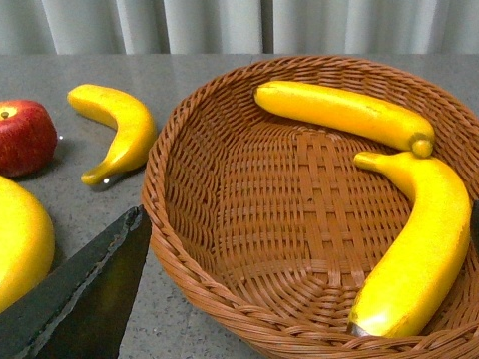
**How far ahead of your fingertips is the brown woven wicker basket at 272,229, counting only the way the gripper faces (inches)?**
Looks like 5.5 inches.

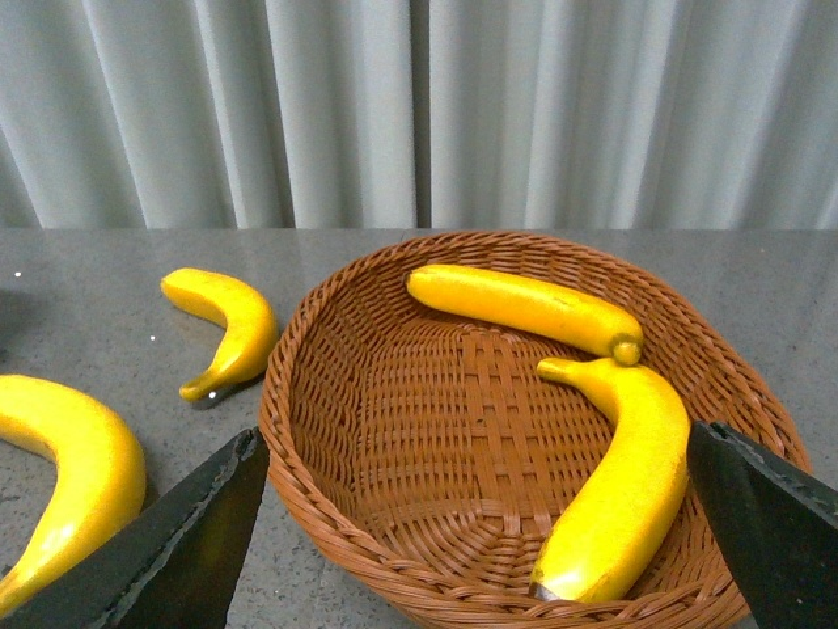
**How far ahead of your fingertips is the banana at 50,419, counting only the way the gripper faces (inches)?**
Looks like 5.9 inches.

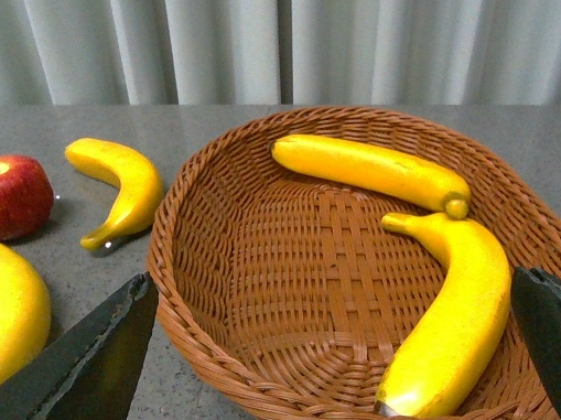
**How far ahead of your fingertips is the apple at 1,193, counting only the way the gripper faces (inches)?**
Looks like 8.6 inches.

